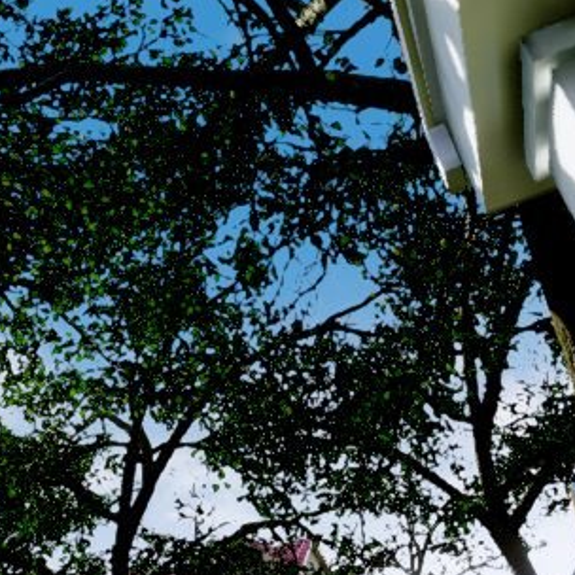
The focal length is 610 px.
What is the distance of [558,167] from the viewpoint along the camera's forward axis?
786mm

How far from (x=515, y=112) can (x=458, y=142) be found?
21 cm

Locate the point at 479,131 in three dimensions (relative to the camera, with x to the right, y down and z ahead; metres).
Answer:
(0.26, -0.20, 0.83)

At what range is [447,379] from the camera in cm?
1040

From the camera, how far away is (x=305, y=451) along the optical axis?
17436mm

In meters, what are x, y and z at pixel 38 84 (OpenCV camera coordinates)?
(-3.25, -2.60, 9.36)

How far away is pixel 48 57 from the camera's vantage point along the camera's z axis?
1203cm

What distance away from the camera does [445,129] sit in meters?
1.09

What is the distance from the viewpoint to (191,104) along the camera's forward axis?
13612mm

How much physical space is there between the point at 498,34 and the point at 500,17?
2 centimetres

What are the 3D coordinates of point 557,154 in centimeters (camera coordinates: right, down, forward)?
(35, -17, 78)

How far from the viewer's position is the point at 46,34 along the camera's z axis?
39.0 ft

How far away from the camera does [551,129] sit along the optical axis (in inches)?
30.4

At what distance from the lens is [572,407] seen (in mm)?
10071
